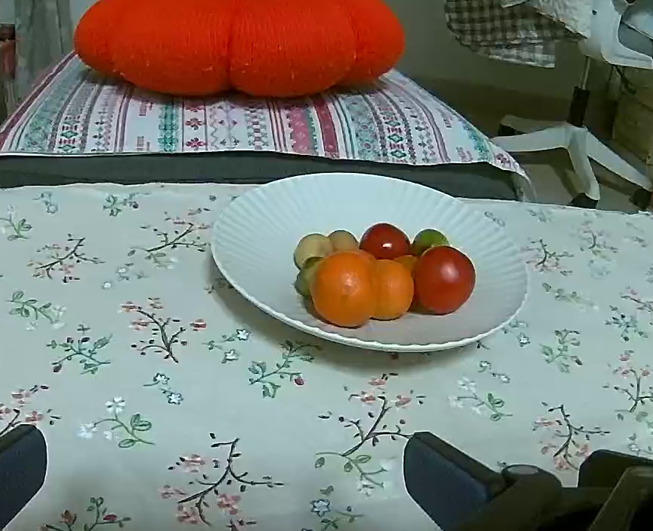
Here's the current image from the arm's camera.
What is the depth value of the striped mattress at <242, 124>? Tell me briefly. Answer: Roughly 51.1 centimetres from the viewpoint.
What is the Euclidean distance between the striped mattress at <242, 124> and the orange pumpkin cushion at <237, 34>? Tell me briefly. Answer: Around 8.5 centimetres, point to point.
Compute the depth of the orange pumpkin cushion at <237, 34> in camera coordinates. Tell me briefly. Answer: Approximately 47.9 centimetres.
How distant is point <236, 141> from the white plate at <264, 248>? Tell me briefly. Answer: Around 15.7 centimetres, point to point.
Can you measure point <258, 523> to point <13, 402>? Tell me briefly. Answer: 14.9 centimetres
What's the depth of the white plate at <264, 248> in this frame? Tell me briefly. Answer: 38.0 centimetres or so.
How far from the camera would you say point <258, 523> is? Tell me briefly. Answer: 23.2 centimetres from the camera.
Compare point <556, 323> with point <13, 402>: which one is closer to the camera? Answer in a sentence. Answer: Point <13, 402> is closest.
